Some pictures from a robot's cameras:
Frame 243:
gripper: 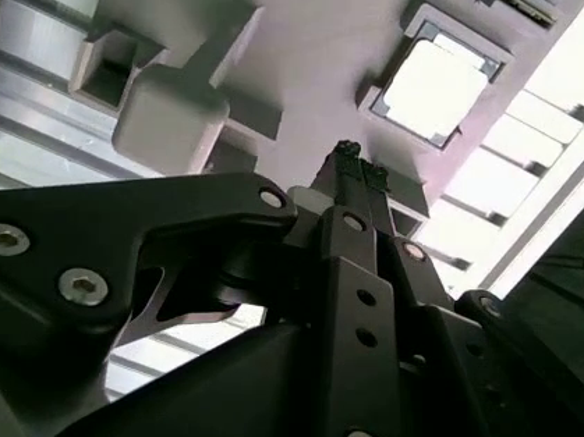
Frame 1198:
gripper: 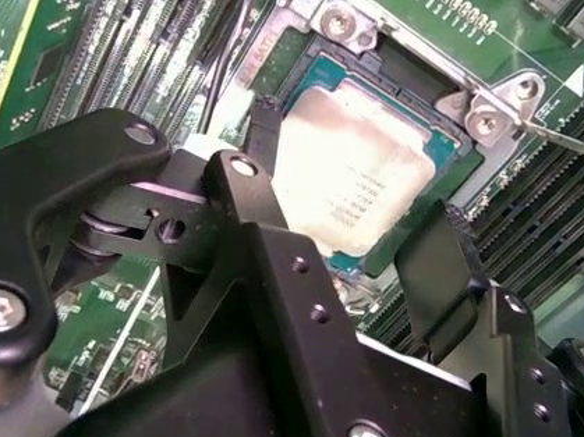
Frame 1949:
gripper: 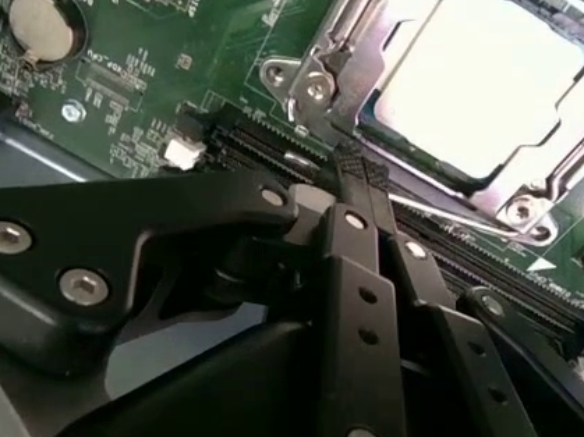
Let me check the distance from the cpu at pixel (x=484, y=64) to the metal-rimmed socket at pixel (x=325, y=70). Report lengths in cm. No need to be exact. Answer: 4 cm
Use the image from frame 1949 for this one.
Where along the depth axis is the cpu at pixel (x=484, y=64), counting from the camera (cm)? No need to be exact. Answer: 14 cm
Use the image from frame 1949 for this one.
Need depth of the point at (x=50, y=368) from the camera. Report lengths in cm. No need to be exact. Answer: 7 cm
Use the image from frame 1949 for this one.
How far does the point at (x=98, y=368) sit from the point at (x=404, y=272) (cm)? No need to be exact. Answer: 6 cm
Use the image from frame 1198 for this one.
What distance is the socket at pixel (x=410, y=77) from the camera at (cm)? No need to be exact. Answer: 14 cm
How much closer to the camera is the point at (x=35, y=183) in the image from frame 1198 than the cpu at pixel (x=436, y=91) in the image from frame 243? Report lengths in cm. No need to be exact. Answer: 20 cm
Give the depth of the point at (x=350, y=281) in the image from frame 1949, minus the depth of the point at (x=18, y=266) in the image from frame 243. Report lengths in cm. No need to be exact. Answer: 2 cm
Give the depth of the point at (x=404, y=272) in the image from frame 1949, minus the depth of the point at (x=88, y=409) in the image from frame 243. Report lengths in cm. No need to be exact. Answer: 4 cm
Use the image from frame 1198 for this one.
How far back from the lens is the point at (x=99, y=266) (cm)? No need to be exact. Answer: 11 cm
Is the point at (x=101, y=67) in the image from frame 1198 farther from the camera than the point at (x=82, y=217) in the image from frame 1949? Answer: Yep
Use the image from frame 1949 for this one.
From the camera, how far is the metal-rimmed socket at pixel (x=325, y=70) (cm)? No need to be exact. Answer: 15 cm
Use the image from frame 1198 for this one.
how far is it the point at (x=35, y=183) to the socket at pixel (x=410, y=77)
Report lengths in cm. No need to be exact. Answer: 10 cm
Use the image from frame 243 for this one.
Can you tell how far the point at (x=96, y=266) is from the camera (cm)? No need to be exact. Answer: 8 cm
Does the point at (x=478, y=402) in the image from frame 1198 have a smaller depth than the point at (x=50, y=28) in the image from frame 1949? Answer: Yep
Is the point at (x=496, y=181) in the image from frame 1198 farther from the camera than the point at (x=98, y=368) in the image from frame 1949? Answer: Yep
